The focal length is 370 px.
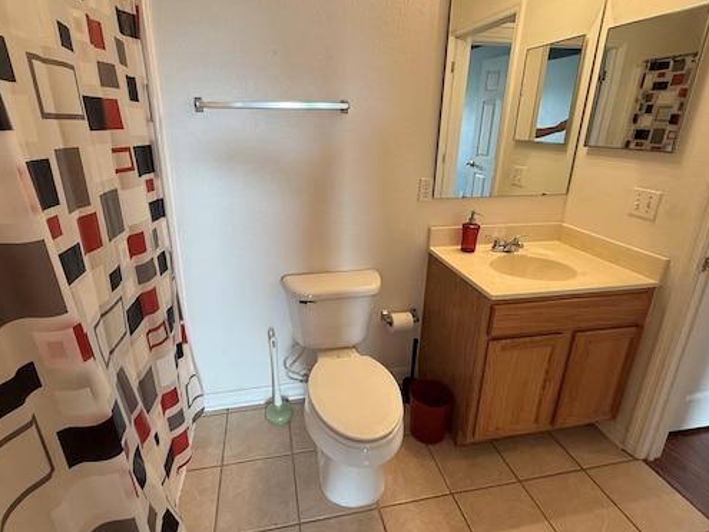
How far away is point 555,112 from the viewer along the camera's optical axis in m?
1.72

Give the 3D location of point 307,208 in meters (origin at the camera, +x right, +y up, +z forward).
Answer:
(-0.22, 0.26, 1.64)

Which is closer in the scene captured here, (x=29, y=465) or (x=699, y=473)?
(x=29, y=465)

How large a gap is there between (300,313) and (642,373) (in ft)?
4.75

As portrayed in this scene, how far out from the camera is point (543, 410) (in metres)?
1.65

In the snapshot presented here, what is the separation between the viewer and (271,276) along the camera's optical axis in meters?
1.72

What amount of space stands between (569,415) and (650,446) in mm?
363

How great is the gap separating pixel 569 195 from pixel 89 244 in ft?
6.56

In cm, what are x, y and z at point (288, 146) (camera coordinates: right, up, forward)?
(-28, 51, 152)

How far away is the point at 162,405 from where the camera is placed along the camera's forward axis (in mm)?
1382

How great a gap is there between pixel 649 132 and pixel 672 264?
51 centimetres

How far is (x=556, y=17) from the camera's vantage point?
5.13 feet

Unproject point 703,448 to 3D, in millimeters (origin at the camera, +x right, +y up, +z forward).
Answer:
(1530, -786, 1805)

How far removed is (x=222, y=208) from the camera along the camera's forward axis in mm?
1564

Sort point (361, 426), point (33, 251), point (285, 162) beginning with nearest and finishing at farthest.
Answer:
point (33, 251), point (361, 426), point (285, 162)

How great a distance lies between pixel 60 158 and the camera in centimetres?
77

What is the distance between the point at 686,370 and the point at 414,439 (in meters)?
1.14

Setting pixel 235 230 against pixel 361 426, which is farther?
pixel 235 230

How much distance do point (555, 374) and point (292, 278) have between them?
1147 mm

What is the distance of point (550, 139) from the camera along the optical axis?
5.77 feet

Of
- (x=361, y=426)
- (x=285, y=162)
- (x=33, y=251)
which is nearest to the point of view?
(x=33, y=251)

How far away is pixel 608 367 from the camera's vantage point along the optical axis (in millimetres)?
1638
